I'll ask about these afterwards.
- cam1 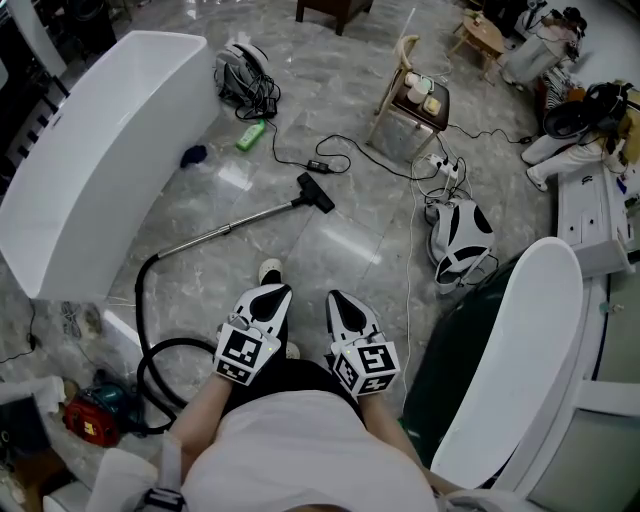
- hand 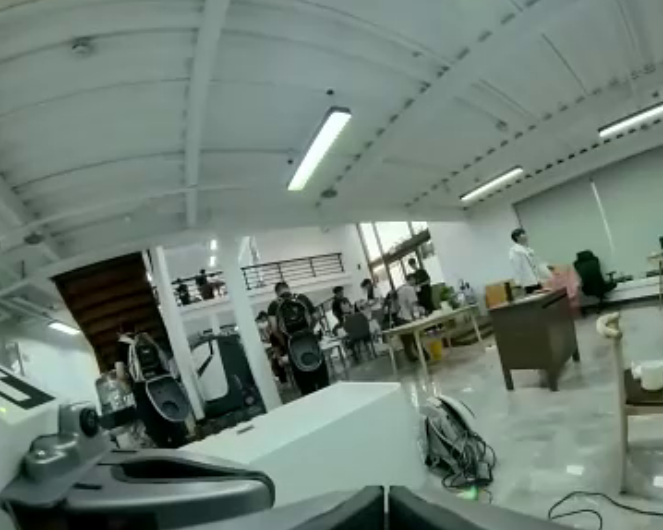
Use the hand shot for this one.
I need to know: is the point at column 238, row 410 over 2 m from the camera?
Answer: Yes.
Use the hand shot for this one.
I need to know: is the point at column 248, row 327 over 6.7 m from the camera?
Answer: No.
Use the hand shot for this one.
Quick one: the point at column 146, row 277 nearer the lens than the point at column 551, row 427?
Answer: No.
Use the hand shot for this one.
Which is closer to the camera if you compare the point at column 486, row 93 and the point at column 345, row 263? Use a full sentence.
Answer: Between the point at column 486, row 93 and the point at column 345, row 263, the one closer to the camera is the point at column 486, row 93.
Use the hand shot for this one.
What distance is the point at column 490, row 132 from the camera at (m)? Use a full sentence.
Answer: The point at column 490, row 132 sits 3.38 m from the camera.
